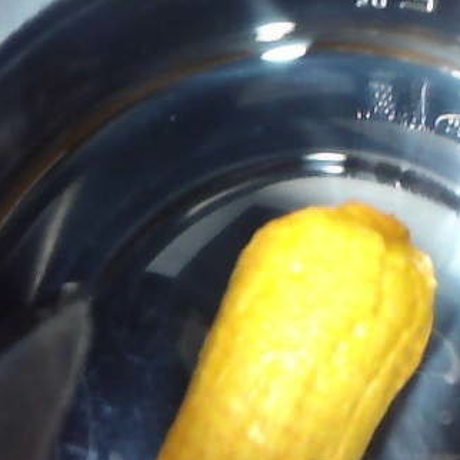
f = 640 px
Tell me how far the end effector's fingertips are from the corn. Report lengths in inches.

About 0.9in straight-line.

